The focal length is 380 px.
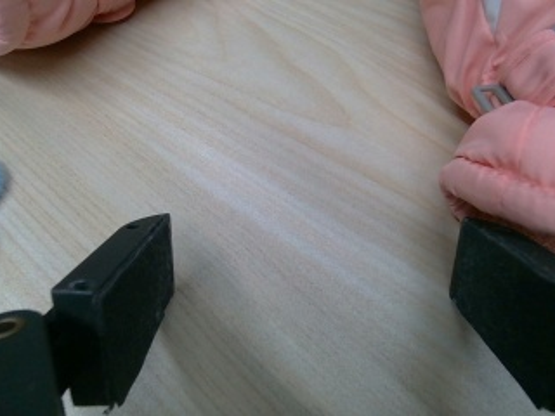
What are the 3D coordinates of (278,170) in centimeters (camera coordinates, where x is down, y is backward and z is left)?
(-1.2, -12.3, 0.0)

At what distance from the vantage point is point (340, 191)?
0.390 ft

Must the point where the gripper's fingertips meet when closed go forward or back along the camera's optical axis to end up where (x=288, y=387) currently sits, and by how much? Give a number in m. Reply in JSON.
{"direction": "back", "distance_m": 0.020}

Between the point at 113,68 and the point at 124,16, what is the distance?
0.089ft

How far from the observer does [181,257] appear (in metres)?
0.109

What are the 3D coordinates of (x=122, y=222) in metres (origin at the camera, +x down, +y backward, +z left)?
(0.005, -0.114, 0.047)

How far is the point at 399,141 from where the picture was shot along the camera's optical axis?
0.420 feet

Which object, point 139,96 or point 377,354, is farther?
point 139,96

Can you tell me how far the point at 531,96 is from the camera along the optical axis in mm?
94

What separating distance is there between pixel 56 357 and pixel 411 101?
130 mm

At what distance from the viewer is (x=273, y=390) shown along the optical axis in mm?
92

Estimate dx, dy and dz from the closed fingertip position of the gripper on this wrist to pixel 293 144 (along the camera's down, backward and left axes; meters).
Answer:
(-0.030, -0.015, 0.002)

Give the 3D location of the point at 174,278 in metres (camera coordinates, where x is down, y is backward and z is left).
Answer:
(0.019, -0.104, 0.029)

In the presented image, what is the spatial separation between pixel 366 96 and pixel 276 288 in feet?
0.258

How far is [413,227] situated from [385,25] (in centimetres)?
9.3

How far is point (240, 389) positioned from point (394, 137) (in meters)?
0.092

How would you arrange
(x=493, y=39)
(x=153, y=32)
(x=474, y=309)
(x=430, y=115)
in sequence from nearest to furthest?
(x=474, y=309) → (x=493, y=39) → (x=430, y=115) → (x=153, y=32)

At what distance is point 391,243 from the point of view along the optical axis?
111 mm

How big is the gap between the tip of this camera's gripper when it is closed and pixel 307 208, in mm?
9

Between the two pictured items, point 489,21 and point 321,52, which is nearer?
point 489,21

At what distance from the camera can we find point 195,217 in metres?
0.115

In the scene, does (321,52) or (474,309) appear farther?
(321,52)

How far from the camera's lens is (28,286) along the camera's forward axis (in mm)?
105

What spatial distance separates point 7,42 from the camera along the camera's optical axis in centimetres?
11.6

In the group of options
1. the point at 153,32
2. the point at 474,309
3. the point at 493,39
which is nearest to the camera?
the point at 474,309

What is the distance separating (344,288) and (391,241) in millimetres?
20

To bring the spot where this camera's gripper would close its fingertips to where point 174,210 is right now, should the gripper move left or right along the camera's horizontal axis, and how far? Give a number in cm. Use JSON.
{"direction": "left", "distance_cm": 4.0}
